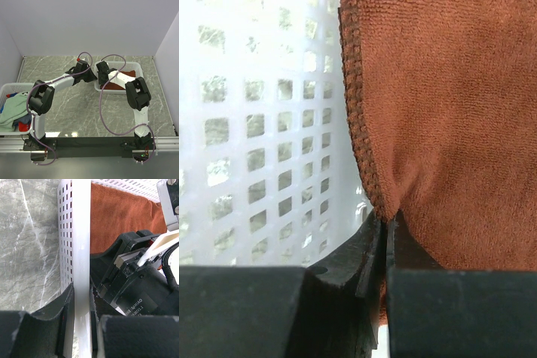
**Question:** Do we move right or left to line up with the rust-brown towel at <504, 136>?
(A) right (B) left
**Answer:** (A) right

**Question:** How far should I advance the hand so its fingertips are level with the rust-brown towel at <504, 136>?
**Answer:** 0.6 inches.

